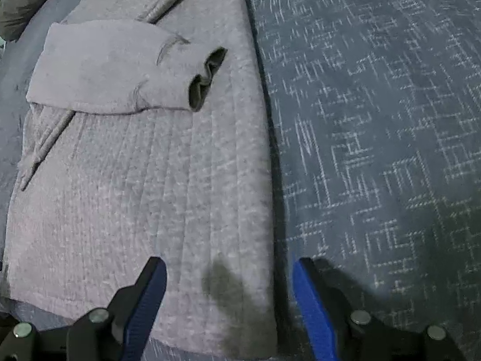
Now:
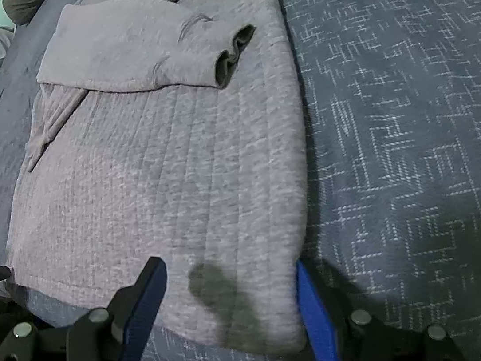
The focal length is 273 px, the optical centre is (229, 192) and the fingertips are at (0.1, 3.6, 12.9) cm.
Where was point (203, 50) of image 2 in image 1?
[179, 74]
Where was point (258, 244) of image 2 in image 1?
[229, 260]
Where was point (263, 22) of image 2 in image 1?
[234, 44]
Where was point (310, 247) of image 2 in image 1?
[276, 261]
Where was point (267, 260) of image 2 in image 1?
[238, 275]
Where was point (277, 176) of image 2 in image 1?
[244, 197]
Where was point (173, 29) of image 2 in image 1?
[152, 52]
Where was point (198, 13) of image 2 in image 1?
[175, 34]
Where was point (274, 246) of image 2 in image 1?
[243, 262]
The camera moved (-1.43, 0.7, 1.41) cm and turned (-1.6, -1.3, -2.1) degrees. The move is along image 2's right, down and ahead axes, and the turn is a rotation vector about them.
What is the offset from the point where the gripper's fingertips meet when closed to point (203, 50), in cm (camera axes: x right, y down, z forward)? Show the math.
Match in image 1: (179, 74)
Lens distortion: too large to triangulate
Depth ≈ 20.1 cm
Right of the camera ≈ -2.1 cm
Down from the camera ≈ -11.6 cm
From the fingertips = (right, down, depth) − fingertips = (-2.1, -11.6, 20.1) − (0.1, 3.6, 12.9) = (-2.2, -15.2, 7.2) cm
Between the fingers? no
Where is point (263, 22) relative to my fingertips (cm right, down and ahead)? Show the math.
Match in image 1: (234, 44)
Lens distortion: too large to triangulate
Depth ≈ 18.7 cm
Right of the camera ≈ 2.7 cm
Down from the camera ≈ -13.7 cm
From the fingertips = (right, down, depth) − fingertips = (2.7, -13.7, 18.7) − (0.1, 3.6, 12.9) = (2.6, -17.3, 5.8) cm
Between the fingers? no
